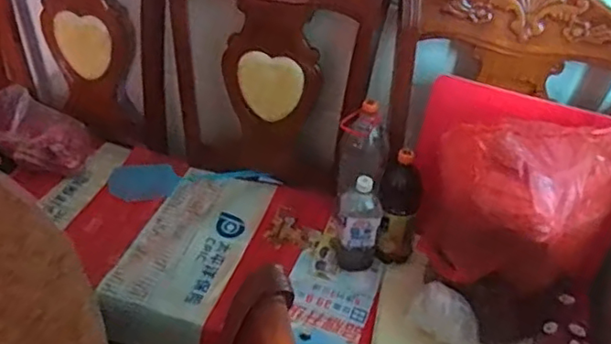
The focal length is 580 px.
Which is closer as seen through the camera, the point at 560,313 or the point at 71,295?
the point at 71,295

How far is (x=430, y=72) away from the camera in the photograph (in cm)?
124.5

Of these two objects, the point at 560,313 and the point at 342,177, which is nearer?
the point at 560,313

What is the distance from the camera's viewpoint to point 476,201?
93.0cm

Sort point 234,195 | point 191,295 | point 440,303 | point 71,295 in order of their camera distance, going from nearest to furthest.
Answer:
1. point 71,295
2. point 440,303
3. point 191,295
4. point 234,195

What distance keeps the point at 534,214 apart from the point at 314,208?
581 millimetres

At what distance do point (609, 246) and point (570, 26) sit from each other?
17.43 inches

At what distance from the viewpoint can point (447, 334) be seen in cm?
101.6

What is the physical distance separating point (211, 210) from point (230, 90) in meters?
0.29

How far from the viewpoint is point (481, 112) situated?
112.9 centimetres

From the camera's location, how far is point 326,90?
128.7 centimetres

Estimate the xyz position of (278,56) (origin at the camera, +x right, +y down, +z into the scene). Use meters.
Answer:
(-0.059, -0.253, 1.277)

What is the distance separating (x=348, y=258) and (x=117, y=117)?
757mm

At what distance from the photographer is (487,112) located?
44.19 inches

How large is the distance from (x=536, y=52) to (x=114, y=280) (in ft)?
3.06

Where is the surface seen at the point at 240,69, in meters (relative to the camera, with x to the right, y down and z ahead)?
(-0.151, -0.237, 1.342)

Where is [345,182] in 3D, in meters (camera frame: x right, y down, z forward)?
(0.085, 0.023, 1.253)

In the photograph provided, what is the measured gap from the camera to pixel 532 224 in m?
0.91

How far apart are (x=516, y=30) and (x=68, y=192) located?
1.06 meters

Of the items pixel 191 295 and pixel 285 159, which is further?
pixel 285 159

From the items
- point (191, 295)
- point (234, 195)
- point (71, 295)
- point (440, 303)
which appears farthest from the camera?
point (234, 195)

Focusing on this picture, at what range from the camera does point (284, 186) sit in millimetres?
1429

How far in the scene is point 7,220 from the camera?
2.751 feet
